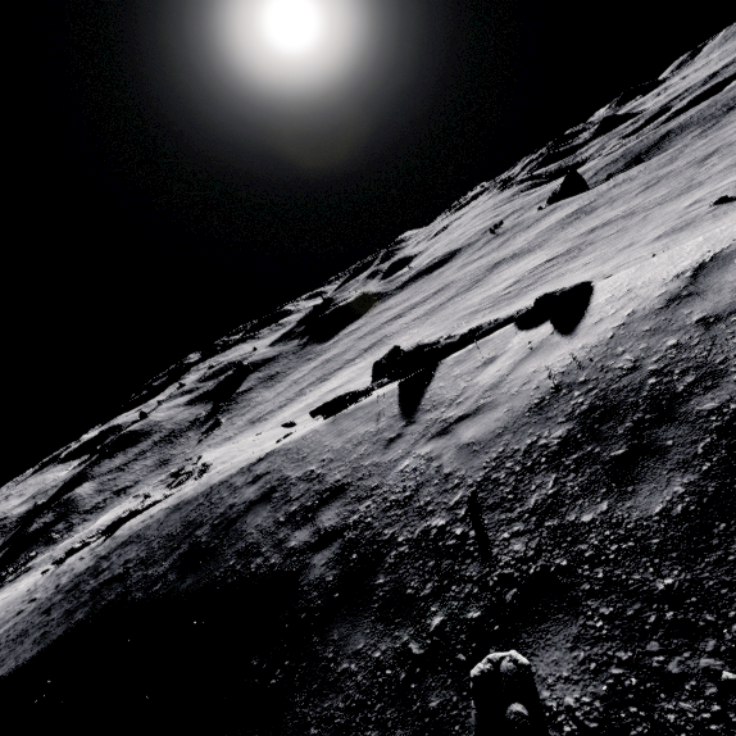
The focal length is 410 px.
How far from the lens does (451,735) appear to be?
2.69m

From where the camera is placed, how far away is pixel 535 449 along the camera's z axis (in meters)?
4.19

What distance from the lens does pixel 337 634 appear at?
4.17m

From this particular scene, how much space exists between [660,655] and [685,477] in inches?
49.2

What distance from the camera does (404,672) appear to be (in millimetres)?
3287

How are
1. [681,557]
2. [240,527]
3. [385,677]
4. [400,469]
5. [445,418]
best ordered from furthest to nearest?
[240,527], [445,418], [400,469], [385,677], [681,557]

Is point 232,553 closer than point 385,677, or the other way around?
point 385,677

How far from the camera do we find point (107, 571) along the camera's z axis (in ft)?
36.4

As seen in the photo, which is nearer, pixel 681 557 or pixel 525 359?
pixel 681 557

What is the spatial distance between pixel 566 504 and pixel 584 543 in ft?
1.35

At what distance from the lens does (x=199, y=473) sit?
29053 mm

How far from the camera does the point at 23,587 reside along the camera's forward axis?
61.5ft

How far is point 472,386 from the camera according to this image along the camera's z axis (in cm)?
688

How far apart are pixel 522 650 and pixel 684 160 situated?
84701 mm

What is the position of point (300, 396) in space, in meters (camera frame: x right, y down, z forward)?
(-11.01, 4.80, 67.89)

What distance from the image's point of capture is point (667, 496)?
2.88m

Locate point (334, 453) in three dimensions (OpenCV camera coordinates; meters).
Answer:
(-0.66, 1.67, 8.03)

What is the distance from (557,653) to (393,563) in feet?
6.63

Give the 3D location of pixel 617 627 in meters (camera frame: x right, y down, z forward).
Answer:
(1.57, 1.63, 2.49)

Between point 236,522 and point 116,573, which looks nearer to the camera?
point 236,522

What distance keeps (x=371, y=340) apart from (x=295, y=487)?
71130mm

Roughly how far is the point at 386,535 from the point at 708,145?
8647cm

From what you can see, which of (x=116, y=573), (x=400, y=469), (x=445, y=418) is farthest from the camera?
(x=116, y=573)
